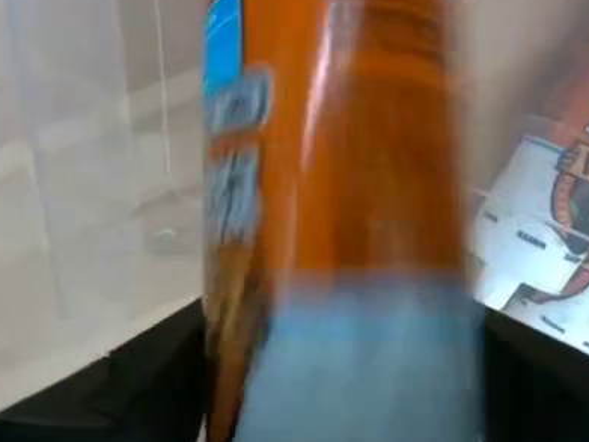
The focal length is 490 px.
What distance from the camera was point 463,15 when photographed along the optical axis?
0.696ft

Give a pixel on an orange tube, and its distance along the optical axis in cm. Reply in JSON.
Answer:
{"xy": [330, 181], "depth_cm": 7.1}

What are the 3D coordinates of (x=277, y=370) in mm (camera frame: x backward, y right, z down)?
(-69, -2, 21)

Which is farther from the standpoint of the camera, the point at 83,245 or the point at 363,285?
the point at 83,245

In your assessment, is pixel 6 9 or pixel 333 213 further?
pixel 6 9

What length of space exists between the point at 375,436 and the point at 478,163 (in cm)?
20.5

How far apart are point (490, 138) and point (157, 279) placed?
17.6 centimetres

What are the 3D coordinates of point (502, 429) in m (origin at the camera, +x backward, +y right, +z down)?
(-0.077, 0.033, 0.033)

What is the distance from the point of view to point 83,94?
189 mm

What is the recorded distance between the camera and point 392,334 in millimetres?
70

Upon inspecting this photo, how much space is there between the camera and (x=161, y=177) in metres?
0.211

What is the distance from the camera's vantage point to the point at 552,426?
6.5 cm

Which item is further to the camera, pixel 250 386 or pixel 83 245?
pixel 83 245

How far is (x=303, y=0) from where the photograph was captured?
7.5 centimetres

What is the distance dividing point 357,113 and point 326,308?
0.028 m

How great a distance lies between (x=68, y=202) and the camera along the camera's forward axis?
204mm

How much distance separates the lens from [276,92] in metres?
0.075
